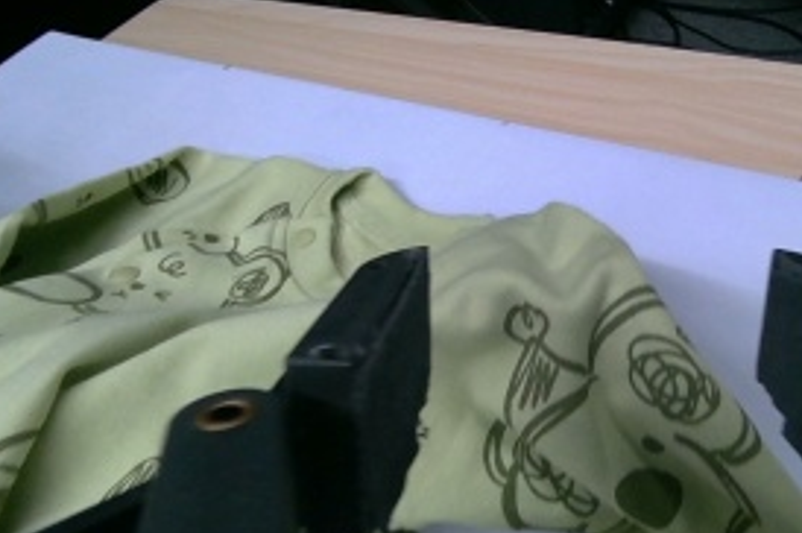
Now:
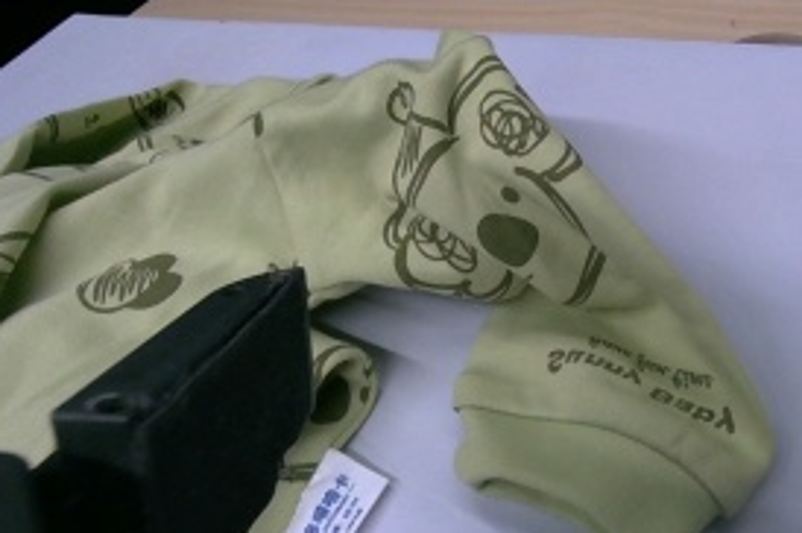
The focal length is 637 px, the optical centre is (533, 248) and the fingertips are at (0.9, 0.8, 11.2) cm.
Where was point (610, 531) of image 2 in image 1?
out of view
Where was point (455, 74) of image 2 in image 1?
[598, 304]
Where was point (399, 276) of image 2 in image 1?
[506, 520]
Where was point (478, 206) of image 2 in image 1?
[619, 463]
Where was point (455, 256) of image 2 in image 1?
[572, 496]
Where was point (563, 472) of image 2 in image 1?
out of view
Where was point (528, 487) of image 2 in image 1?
out of view
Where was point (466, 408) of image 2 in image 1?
out of view
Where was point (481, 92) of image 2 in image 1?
[631, 330]
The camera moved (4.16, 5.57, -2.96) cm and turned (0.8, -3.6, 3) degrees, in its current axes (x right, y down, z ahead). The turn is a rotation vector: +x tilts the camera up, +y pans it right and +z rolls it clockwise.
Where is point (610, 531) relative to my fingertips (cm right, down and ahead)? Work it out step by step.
Same point in image 1: out of view, so can't triangulate
Depth ≈ 13.4 cm
Right of the camera = (x - centre x) * depth / focal length = (610 - 533) * 13.4 / 637 = 1.6 cm
Down from the camera = (y - centre y) * depth / focal length = (531 - 248) * 13.4 / 637 = 6.0 cm
Offset = (right, down, depth) - fingertips = (1.6, 6.0, 13.4) - (0.9, 0.8, 11.2) = (0.7, 5.2, 2.2) cm
If I closed now, would that point be between the fingertips? no
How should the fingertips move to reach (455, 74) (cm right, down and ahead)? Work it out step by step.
Same point in image 1: (598, 304)
Lens distortion: small
Without the rotation = (598, 304) rotated by (-0.8, 3.6, -3) degrees = (642, 309)
Shift in y = 309 - 74 = 235 px
Pixels from centre = 309 - 248 = 61 px
Depth = (focal length * move down - pixels from centre * move ahead) / shift = (637 * 5.57 - 61 * (-2.96)) / 235 = (3548.09 - (-180.56)) / 235 = 3728.65 / 235 = 15.9 cm
Right of the camera = (x - centre x) * depth / focal length = (455 - 533) * 15.9 / 637 = -1.9 cm
Down from the camera = (y - centre y) * depth / focal length = (74 - 248) * 15.9 / 637 = -4.3 cm
Offset = (right, down, depth) - fingertips = (-1.9, -4.3, 15.9) - (0.9, 0.8, 11.2) = (-2.8, -5.1, 4.7) cm
If I closed now, would that point be between the fingertips? no
